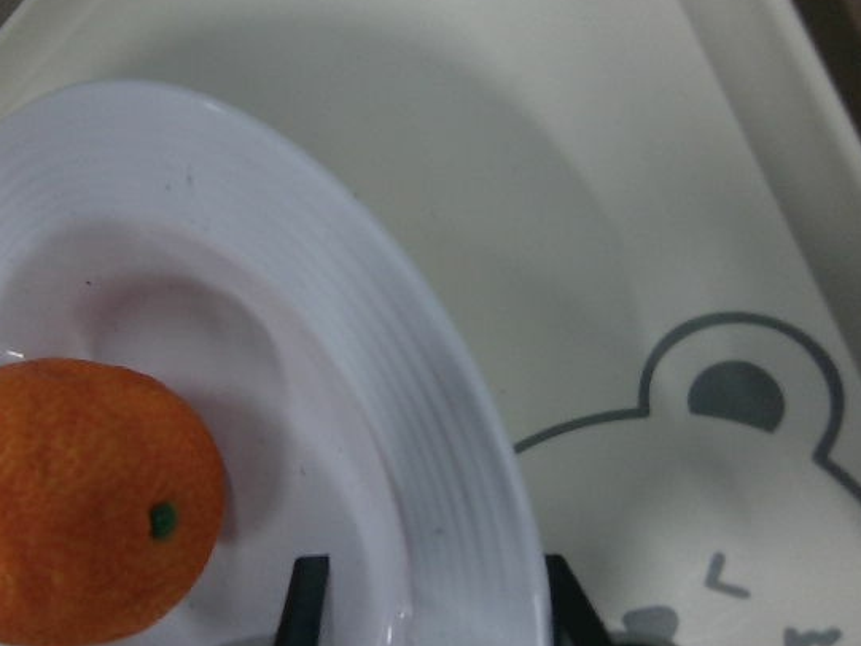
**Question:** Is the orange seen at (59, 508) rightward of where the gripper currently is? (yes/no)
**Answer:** no

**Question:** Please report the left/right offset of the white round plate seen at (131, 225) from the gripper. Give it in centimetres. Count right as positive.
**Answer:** -6.9

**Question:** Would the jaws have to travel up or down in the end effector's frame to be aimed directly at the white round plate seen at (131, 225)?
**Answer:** up

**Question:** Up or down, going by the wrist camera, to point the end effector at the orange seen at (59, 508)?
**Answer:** up

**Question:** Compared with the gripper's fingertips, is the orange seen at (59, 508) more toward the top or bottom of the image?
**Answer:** top

